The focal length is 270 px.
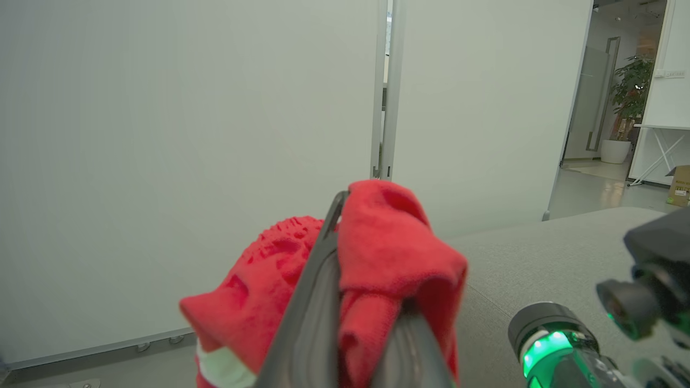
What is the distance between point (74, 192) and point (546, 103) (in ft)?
5.25

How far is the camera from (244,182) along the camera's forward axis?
2.238 ft

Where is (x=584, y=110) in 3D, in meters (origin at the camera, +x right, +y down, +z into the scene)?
(3.401, -1.045, 3.659)

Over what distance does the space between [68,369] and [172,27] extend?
2.947 feet

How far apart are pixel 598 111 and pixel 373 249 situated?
17.581ft

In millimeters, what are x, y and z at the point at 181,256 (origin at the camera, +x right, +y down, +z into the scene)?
(-419, 186, 660)

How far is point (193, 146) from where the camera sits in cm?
61.4

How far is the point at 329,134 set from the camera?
0.75 m

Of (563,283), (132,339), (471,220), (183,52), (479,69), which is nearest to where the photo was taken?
(563,283)

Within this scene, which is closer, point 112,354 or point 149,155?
point 149,155

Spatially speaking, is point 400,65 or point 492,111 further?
point 492,111

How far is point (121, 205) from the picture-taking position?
58.0 centimetres

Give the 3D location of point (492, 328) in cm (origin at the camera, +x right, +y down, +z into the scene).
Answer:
(26.2, 25.9, 46.3)

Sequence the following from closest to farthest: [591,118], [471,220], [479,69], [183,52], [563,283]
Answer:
[563,283] < [183,52] < [479,69] < [471,220] < [591,118]

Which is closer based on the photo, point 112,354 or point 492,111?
point 112,354

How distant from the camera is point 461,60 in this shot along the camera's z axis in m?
0.87

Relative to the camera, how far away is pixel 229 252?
709mm

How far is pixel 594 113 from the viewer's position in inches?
147.38

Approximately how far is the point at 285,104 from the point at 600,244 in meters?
0.86

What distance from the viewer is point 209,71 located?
1.934ft

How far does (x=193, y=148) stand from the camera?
61.5cm

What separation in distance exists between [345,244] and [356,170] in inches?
29.40

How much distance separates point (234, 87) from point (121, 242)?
45.0cm
